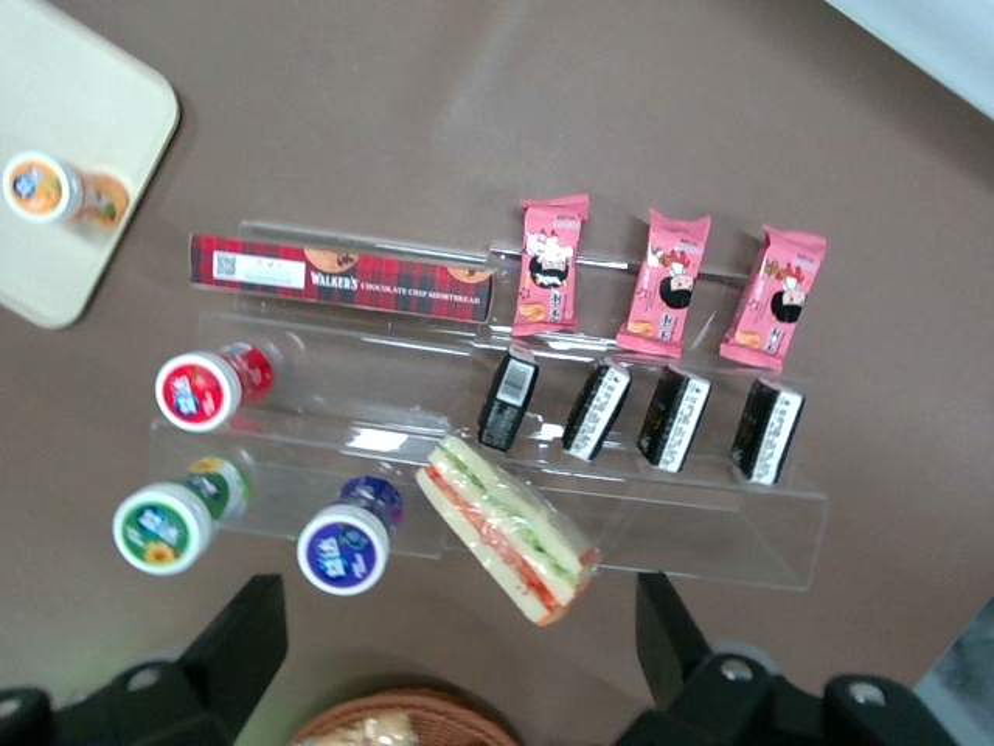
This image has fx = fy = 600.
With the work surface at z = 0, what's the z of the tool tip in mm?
438mm
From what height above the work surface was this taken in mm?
583mm
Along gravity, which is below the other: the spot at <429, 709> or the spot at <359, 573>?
the spot at <429, 709>
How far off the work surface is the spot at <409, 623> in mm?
0mm
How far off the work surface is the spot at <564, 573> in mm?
248mm
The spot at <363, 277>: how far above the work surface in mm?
110mm
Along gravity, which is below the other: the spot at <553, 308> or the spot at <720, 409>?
the spot at <720, 409>
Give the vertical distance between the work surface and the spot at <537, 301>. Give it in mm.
66mm
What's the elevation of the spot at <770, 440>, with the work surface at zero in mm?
143mm
